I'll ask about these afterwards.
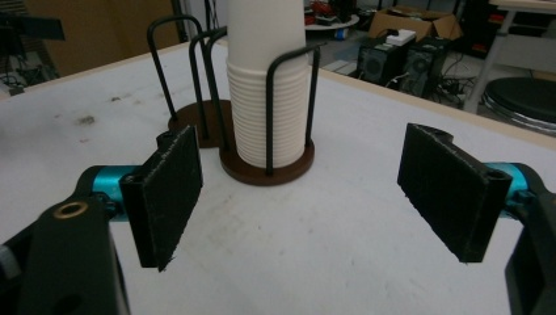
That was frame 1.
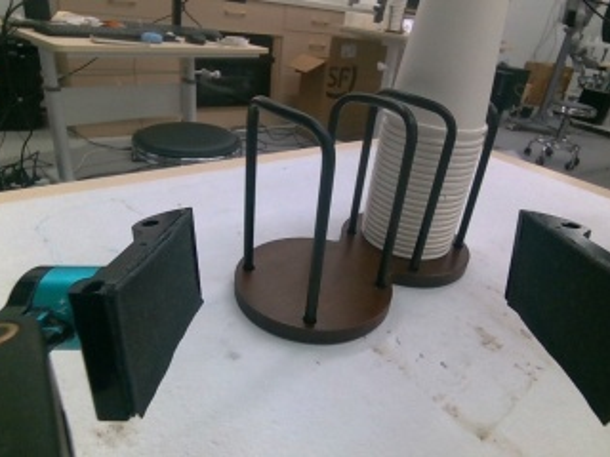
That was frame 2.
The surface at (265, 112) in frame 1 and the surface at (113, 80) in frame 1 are 16 in apart.
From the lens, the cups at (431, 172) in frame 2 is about 11 in away.
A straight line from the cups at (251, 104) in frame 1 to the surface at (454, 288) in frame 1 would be 8 in long.
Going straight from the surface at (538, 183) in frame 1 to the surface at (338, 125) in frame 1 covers 12 in.
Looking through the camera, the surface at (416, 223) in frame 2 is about 12 in away.
